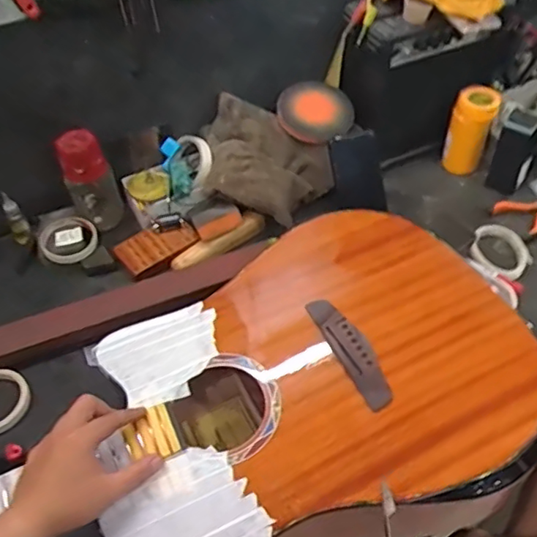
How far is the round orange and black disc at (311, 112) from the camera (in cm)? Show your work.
Edge pixels: (276, 112), (354, 112)
True size ≈ 12.8 cm
Apparent size = 354 - 276 = 78 px
Focal length ≈ 570 px
Distance from the camera = focal length * true size / apparent size = 570 * 12.8 / 78 = 93.5 cm
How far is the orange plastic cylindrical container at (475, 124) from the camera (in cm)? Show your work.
Edge pixels: (484, 85), (450, 173)
True size ≈ 16.2 cm
Apparent size = sqrt((484 - 450)^2 + (173 - 85)^2) = 94 px
Distance from the camera = focal length * true size / apparent size = 570 * 16.2 / 94 = 98.2 cm
